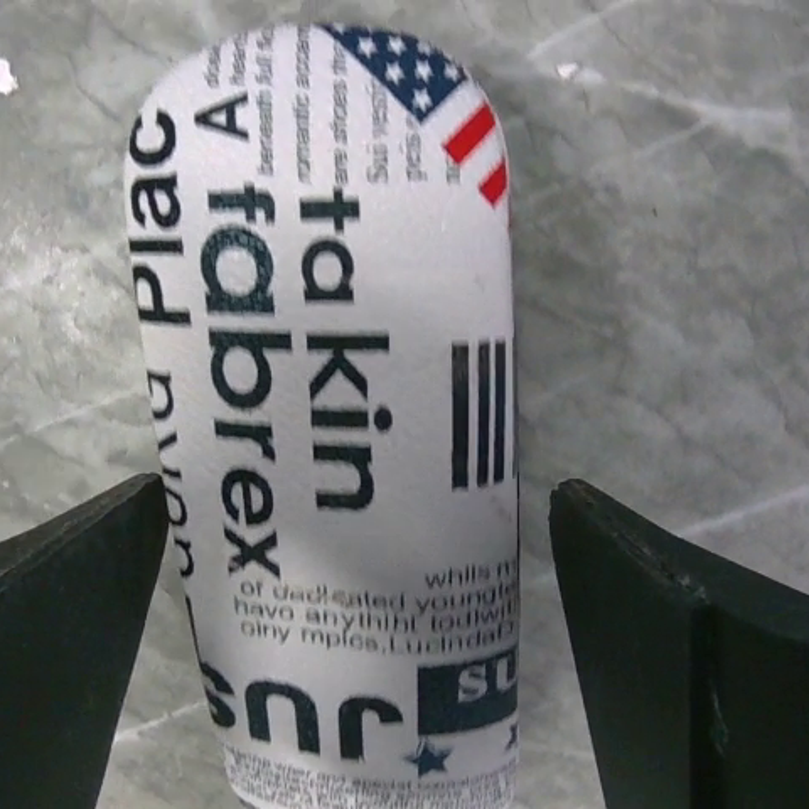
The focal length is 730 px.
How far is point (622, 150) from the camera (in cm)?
13.6
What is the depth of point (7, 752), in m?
0.09
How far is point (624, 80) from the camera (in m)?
0.13
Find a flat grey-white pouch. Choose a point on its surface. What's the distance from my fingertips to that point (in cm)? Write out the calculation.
Where the fingertips would meet: pixel (359, 493), depth ≈ 14.9 cm
Flat grey-white pouch: pixel (334, 388), depth ≈ 11.2 cm
Ahead = object depth - fingertip depth = 11.2 - 14.9 = -3.7 cm
Right of the fingertips ≈ -0.2 cm
Down from the fingertips ≈ -2.1 cm
Distance = sqrt(ahead^2 + right^2 + down^2) = sqrt((-3.7)^2 + (-0.2)^2 + (-2.1)^2) = 4.3 cm
